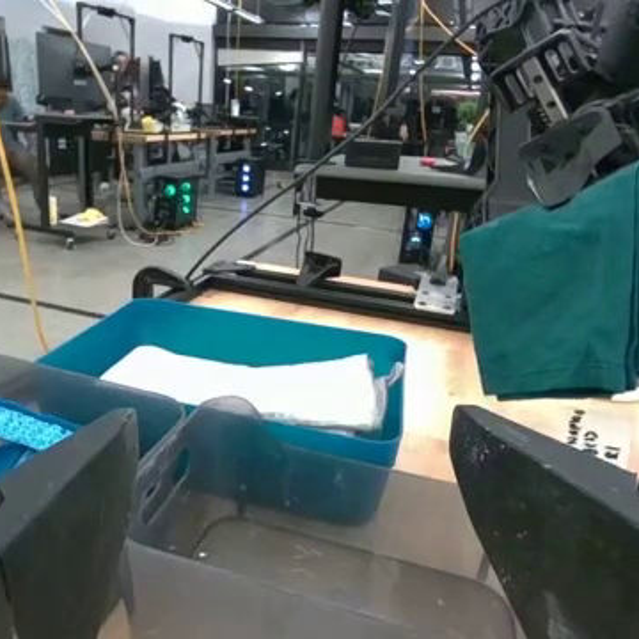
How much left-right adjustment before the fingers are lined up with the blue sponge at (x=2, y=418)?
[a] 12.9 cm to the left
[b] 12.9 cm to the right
a
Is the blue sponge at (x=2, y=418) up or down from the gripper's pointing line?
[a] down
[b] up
a
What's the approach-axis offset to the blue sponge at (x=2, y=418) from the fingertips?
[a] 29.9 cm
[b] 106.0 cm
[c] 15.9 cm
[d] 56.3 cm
c
